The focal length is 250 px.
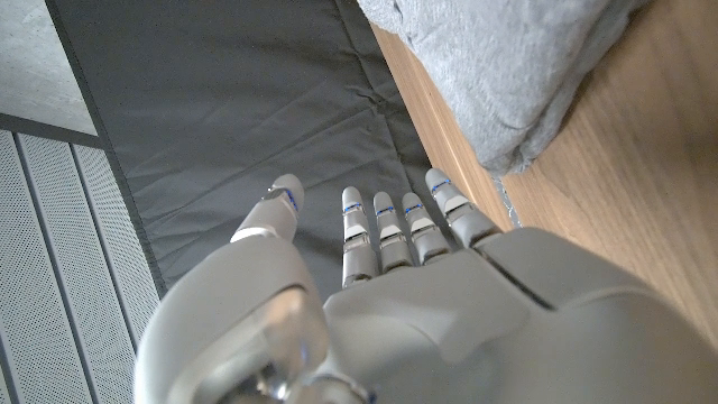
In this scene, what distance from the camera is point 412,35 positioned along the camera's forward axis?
21.8 centimetres

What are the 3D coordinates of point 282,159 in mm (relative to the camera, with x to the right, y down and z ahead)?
(-179, -111, 625)

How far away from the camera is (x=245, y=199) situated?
0.654 meters

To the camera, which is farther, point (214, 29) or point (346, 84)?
point (214, 29)

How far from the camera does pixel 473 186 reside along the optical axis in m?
0.329

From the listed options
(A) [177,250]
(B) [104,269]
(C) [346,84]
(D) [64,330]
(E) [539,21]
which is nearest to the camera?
(E) [539,21]

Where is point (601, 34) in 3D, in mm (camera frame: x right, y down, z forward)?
(86, -56, 87)

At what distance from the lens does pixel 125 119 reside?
717mm

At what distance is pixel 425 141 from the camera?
1.605ft

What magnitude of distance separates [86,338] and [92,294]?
6.81 inches

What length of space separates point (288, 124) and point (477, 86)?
1.776 ft

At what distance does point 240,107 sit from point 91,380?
1.238 metres

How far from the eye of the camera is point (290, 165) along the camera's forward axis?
62.1 centimetres

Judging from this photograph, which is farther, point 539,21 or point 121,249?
point 121,249

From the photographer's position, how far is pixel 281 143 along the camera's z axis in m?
0.622

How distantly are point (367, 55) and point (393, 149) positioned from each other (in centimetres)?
20.4

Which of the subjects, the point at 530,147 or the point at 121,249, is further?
the point at 121,249

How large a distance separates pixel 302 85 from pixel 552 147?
0.560 m

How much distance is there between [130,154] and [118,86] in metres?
0.179

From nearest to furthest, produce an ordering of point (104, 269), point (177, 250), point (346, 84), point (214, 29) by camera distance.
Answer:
point (346, 84) → point (214, 29) → point (177, 250) → point (104, 269)

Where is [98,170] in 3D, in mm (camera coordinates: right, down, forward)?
(-1387, -191, 1355)

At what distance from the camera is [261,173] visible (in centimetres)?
63.9

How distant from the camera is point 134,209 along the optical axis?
2.397ft
